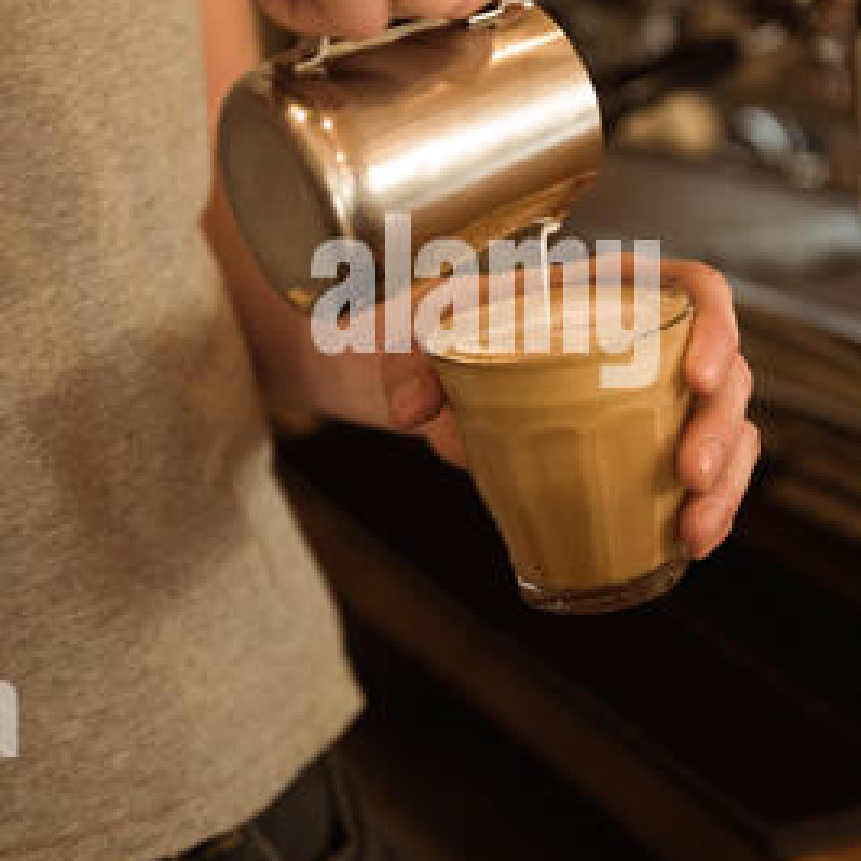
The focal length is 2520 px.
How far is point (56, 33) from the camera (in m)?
0.73
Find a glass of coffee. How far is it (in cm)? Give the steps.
Position in the image: (574, 438)
Edges: (548, 283), (613, 606)
Size in the image = √((613 − 548)² + (606 − 283)²) = 329 px
Real size ≈ 9.3 cm
Depth = focal length × real size ÷ size in the image = 2520 × 9.3 ÷ 329 = 71.2 cm
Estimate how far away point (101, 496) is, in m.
0.75
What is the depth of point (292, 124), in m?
0.63
